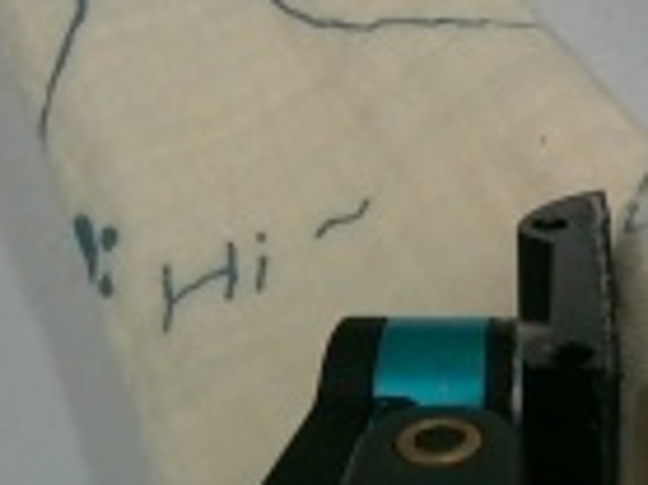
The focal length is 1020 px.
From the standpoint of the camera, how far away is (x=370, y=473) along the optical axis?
2.63 inches

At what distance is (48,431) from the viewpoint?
154 mm

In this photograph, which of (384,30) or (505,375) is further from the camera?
(384,30)

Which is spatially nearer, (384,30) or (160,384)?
(160,384)

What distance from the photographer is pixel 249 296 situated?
120 mm

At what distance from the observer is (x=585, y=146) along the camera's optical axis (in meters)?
0.12

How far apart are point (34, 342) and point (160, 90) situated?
4.2cm

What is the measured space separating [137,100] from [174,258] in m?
0.04

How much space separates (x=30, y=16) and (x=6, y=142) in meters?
0.02

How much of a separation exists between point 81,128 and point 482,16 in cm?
5.9

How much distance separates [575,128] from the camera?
0.12 metres

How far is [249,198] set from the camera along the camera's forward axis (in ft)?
0.44

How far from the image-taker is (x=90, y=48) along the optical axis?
0.550 ft

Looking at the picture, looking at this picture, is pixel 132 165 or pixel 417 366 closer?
pixel 417 366

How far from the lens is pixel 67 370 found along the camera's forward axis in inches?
6.23

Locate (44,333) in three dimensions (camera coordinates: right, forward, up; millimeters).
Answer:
(-40, 164, -14)

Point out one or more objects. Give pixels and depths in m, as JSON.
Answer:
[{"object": "cloth", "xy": [272, 62], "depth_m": 0.152}]

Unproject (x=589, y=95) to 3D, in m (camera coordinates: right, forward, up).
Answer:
(0.033, 0.123, 0.018)
